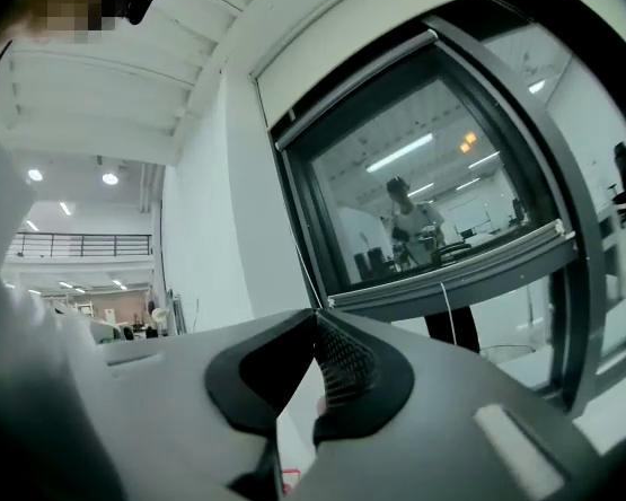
Does the spot at pixel [299, 84] lie farther from the camera than the rail at [466, 274]? (yes/no) Yes
Does the spot at pixel [342, 166] or the spot at pixel [403, 287] sit farther from the camera? spot at pixel [342, 166]
If I drew a straight line from the spot at pixel [390, 314] to the spot at pixel [299, 84], how long would it be, in inches? Leave out the unit. 37.5
Find the real distance, not the image one, between the spot at pixel [403, 287] and the rail at [466, 274]. Measure in inches. Leave out the unit. 6.7
Tell me the distance from the camera to the spot at pixel [219, 258]. Measure in inches. Leave out the unit. 23.3
